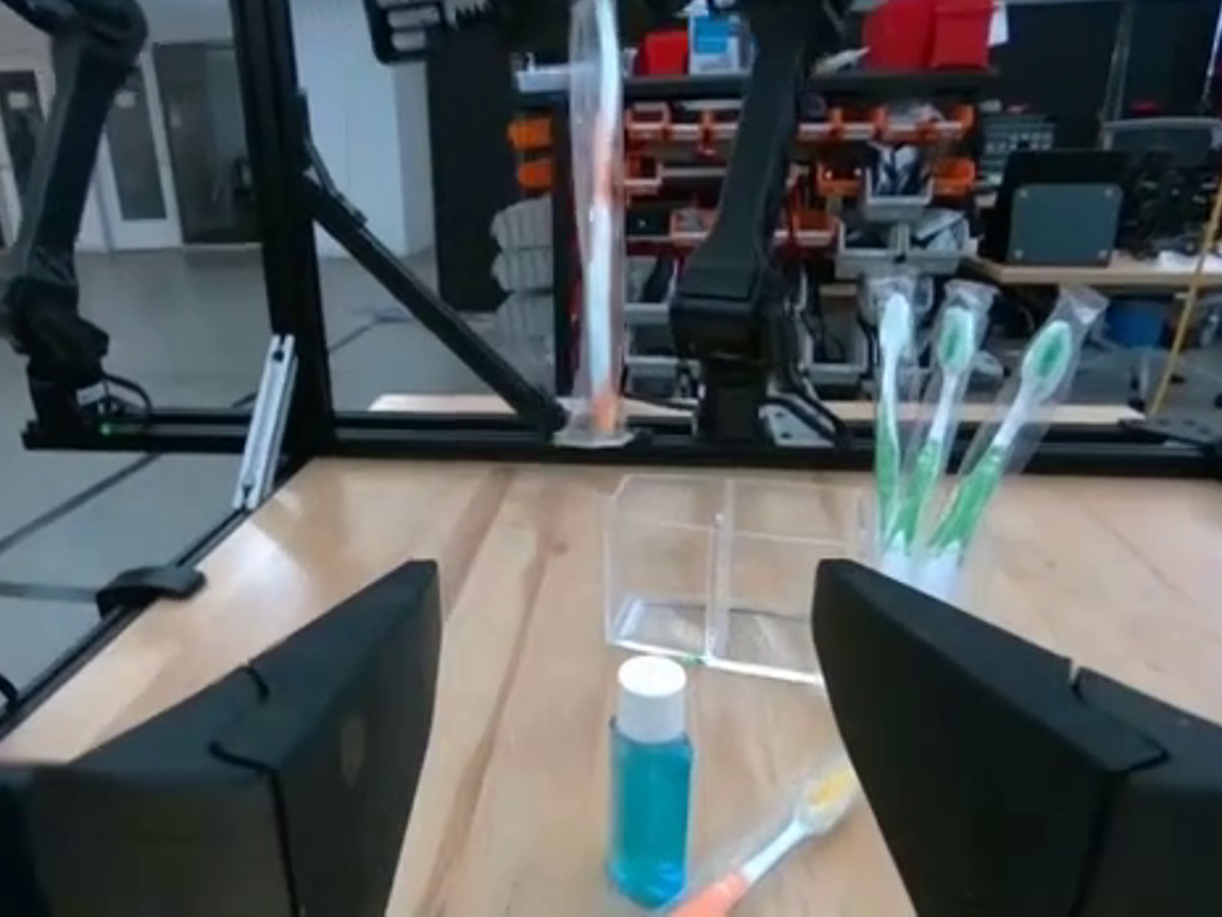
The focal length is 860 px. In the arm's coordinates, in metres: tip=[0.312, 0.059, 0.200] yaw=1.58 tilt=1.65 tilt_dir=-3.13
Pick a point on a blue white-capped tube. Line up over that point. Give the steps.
Blue white-capped tube: at (649, 776)
Where the gripper would land: below the picture
Offset right in the picture ≈ 0.018 m
Offset up in the picture ≈ 0.139 m
Picture right, in the arm's axes = (cos(yaw), sin(yaw)) = (cos(1.58), sin(1.58)) = (-0.009, 1.000)
Picture up, in the arm's axes = (-sin(yaw), cos(yaw)) = (-1.000, -0.009)
Move = offset right × picture right + offset up × picture up = 0.018 × (-0.009, 1.000) + 0.139 × (-1.000, -0.009) = (-0.139, 0.017) m
New position = tip + move = (0.312, 0.059) + (-0.139, 0.017) = (0.173, 0.076) m
Distance to move = √((-0.139)² + 0.017²) = 0.140 m
Lined up before the move (within 0.02 m)? 0.140 ≥ 0.02, so no
